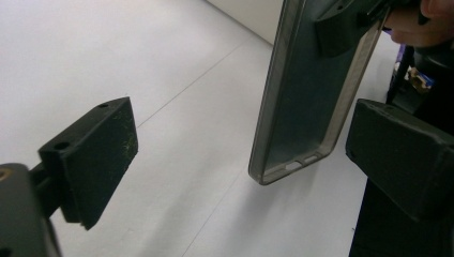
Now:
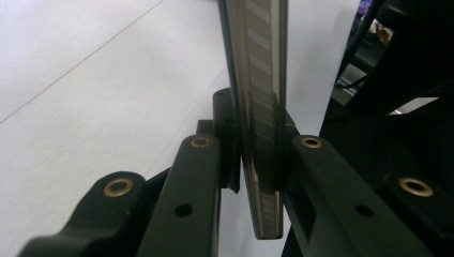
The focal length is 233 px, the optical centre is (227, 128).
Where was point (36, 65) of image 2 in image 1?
[152, 92]
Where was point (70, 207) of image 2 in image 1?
[177, 202]
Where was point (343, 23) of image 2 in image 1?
[384, 71]
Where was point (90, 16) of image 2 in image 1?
[186, 57]
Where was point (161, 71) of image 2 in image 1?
[239, 102]
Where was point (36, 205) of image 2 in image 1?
[155, 197]
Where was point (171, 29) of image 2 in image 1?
[245, 70]
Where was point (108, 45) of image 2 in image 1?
[200, 80]
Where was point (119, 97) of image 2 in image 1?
[209, 121]
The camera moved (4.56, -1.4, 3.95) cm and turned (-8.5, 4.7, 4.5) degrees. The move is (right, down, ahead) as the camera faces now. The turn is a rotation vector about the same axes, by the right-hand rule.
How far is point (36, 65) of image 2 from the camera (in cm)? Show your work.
In image 1: (152, 92)
Lens distortion: small
Corrected for the turn = (152, 92) rotated by (8.5, -4.7, -4.5) degrees = (123, 61)
Shift in x = 123 - 36 = 87 px
Pixels from centre = 123 - 227 = -104 px
Depth = (focal length * move right - pixels from centre * move ahead) / shift = (233 * 4.56 - (-104) * 3.95) / 87 = (1062.48 - (-410.8)) / 87 = 1473.28 / 87 = 16.9 cm
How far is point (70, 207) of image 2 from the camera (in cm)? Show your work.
In image 1: (177, 202)
Lens distortion: small
Corrected for the turn = (177, 202) rotated by (8.5, -4.7, -4.5) degrees = (163, 171)
Shift in x = 163 - 70 = 93 px
Pixels from centre = 163 - 227 = -64 px
Depth = (focal length * move right - pixels from centre * move ahead) / shift = (233 * 4.56 - (-64) * 3.95) / 93 = (1062.48 - (-252.8)) / 93 = 1315.28 / 93 = 14.1 cm
